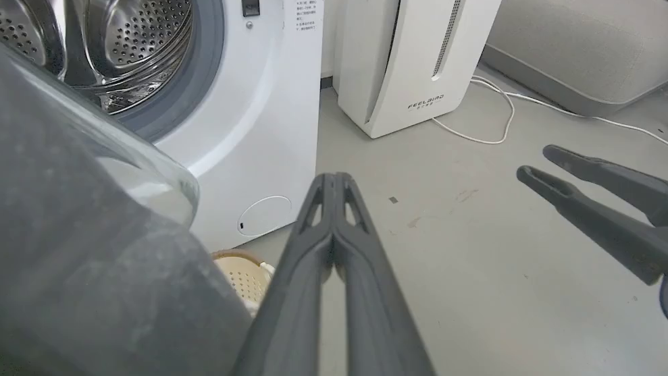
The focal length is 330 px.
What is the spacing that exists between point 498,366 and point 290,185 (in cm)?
49.5

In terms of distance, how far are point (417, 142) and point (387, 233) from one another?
374 millimetres

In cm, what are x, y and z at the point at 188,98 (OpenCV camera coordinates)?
(-19.6, -11.9, 43.5)

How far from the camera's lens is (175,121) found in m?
0.445

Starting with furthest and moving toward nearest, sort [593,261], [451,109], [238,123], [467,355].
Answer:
1. [451,109]
2. [593,261]
3. [467,355]
4. [238,123]

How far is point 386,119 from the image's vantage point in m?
0.920

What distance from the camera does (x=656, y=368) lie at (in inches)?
23.77

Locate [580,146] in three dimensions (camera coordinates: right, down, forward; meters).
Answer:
(0.774, -0.128, 0.994)

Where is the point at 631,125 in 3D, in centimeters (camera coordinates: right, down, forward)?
(102.1, -21.3, 106.2)

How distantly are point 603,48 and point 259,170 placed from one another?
1040mm

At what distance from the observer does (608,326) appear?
0.659 m

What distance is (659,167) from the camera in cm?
92.9

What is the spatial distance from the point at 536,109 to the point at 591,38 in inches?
11.02

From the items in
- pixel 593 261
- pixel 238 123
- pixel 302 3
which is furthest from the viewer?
pixel 593 261

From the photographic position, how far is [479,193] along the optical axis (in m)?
0.883

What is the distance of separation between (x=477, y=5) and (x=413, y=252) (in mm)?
611

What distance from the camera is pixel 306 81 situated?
482 millimetres

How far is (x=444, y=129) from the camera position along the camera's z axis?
1.066 m

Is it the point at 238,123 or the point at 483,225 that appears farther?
the point at 483,225

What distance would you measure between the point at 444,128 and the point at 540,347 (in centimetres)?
66.9

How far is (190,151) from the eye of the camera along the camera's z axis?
0.483 meters

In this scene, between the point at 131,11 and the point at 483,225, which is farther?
the point at 483,225

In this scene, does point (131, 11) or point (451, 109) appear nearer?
point (131, 11)
